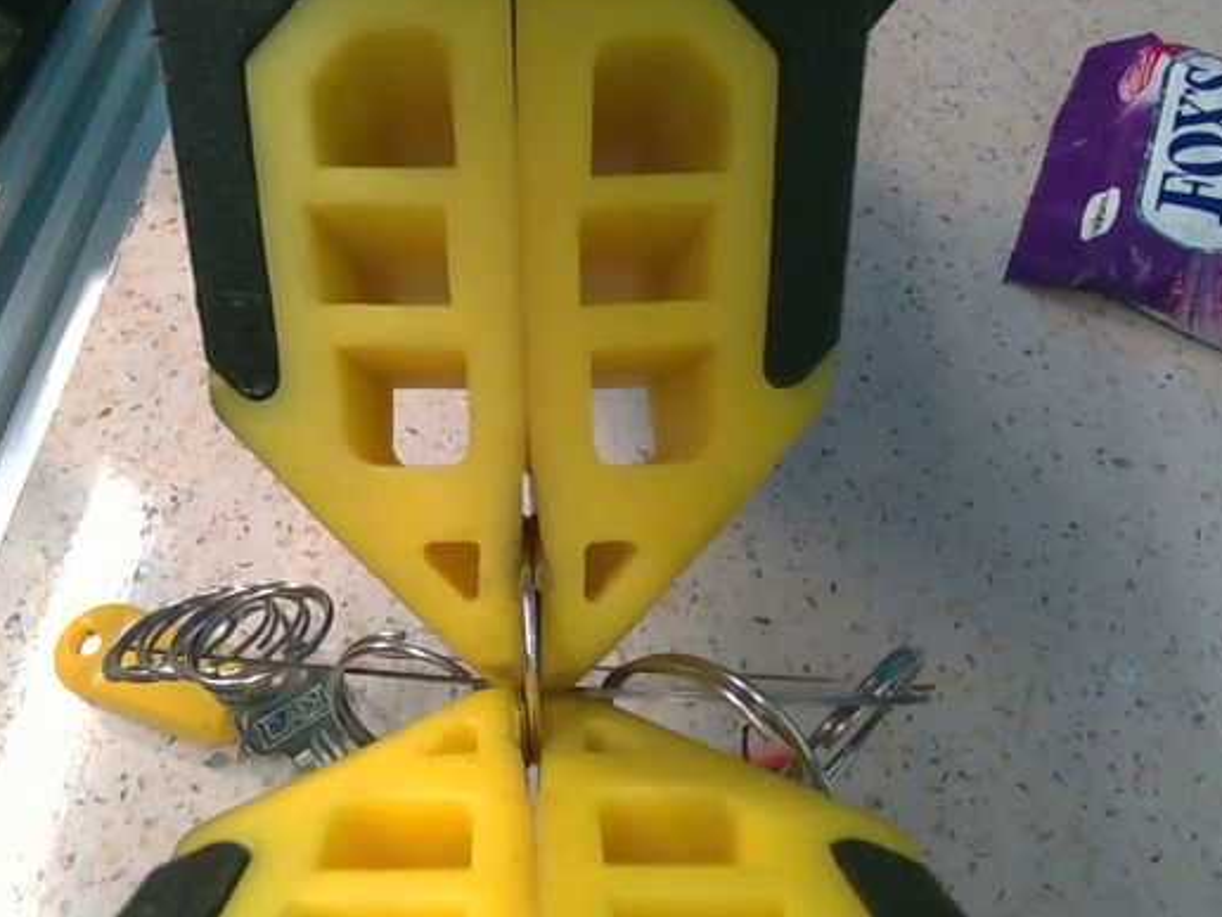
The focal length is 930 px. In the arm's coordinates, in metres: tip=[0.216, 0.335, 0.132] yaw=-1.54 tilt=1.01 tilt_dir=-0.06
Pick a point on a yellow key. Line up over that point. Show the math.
Yellow key: pixel (117, 667)
Where the gripper would land: (536, 742)
Error right in the image ≈ -0.073 m
Error up in the image ≈ 0.034 m
Image right, in the arm's axes = (cos(yaw), sin(yaw)) = (cos(-1.54), sin(-1.54)) = (0.031, -1.000)
Image up, in the arm's axes = (-sin(yaw), cos(yaw)) = (1.000, 0.031)
Move = error right × image right + error up × image up = -0.073 × (0.031, -1.000) + 0.034 × (1.000, 0.031) = (0.032, 0.074) m
New position = tip + move = (0.216, 0.335) + (0.032, 0.074) = (0.248, 0.409) m
Length of the move = √(0.032² + 0.074²) = 0.081 m
Lined up before moving (within 0.02 m)? 0.081 ≥ 0.02, so no
